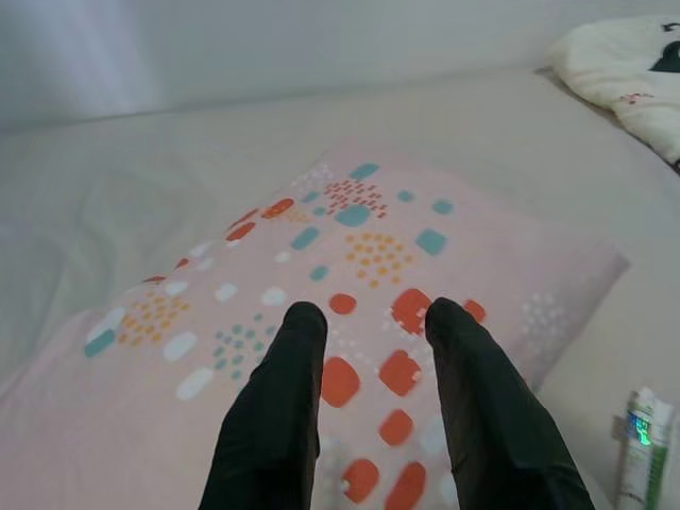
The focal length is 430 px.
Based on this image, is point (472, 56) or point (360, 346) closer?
point (360, 346)

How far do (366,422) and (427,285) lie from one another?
0.385ft

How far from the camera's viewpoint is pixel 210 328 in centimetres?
32.1

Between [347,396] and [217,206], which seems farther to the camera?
[217,206]

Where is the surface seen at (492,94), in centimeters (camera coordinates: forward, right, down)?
(86.2, 29.3, -31.6)

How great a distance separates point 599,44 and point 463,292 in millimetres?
763

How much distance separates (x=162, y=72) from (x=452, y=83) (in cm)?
59.0

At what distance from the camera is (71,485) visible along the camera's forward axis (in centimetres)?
26.1

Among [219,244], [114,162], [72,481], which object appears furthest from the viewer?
[114,162]

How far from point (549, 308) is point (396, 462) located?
0.607 feet

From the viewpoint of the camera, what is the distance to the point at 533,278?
368mm

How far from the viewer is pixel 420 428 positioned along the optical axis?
0.286m

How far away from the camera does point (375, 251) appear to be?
361 mm

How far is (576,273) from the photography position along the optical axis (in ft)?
1.283

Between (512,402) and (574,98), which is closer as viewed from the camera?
(512,402)

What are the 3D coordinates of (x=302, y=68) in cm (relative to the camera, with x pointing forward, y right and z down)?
(88.6, -8.6, -37.7)

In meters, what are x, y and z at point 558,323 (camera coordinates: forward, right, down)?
(0.365, 0.179, 0.059)

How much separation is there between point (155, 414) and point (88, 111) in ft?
2.777

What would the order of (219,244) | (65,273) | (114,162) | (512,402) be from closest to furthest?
(512,402) < (219,244) < (65,273) < (114,162)

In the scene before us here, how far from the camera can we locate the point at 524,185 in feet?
2.165

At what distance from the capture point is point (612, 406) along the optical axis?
1.353 feet

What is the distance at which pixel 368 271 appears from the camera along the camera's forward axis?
348 mm

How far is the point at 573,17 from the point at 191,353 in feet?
3.206
